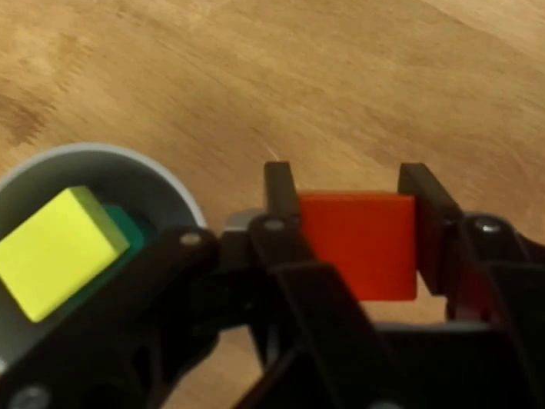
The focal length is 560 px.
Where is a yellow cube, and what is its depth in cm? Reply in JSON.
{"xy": [56, 256], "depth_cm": 18.7}
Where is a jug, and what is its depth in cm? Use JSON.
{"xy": [81, 151], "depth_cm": 19.7}
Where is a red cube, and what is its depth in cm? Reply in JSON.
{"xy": [363, 247], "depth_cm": 15.1}
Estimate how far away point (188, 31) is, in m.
0.27
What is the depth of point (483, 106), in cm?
25.2
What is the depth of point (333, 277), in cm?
10.0
